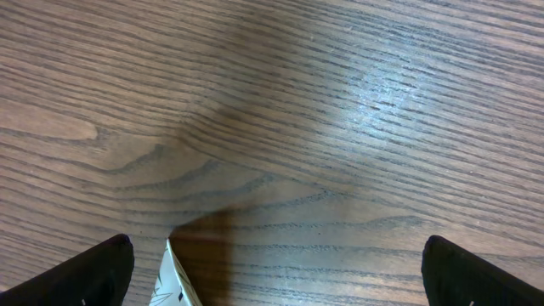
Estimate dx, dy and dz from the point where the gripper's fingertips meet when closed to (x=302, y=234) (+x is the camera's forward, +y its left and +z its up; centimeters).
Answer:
(6.0, -1.7, -1.2)

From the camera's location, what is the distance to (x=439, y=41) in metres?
0.131

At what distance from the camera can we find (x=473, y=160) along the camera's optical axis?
0.458ft

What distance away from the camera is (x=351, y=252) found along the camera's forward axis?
15.5 centimetres

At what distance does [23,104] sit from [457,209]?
0.247 meters

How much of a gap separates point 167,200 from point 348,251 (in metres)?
0.108

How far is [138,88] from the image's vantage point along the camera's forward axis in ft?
0.486

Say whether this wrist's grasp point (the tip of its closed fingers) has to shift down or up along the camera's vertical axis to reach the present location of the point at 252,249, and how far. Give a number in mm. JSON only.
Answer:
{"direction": "down", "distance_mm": 22}

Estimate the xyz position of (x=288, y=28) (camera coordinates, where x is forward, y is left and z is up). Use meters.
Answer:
(0.136, -0.008, 0.062)

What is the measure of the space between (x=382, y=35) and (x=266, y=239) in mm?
123

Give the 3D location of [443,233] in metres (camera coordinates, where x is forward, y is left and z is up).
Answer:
(0.148, -0.092, -0.043)

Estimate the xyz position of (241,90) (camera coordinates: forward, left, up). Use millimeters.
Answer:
(143, 16, 33)

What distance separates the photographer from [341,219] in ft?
0.498

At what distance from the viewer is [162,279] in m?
0.147

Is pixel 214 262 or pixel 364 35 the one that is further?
pixel 214 262

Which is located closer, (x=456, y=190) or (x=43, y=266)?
(x=456, y=190)

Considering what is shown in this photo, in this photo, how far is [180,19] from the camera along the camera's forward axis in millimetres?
140

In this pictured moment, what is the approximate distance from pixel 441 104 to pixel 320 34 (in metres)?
0.070

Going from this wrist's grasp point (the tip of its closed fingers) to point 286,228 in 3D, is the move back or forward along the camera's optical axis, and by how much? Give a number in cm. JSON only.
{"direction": "forward", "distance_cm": 6.0}

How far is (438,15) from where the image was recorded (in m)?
0.129

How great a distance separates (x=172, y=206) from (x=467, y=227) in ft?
0.534

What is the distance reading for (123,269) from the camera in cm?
8.3

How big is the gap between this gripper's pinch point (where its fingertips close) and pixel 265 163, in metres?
0.061

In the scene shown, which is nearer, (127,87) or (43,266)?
(127,87)

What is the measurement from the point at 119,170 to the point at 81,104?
0.136 ft
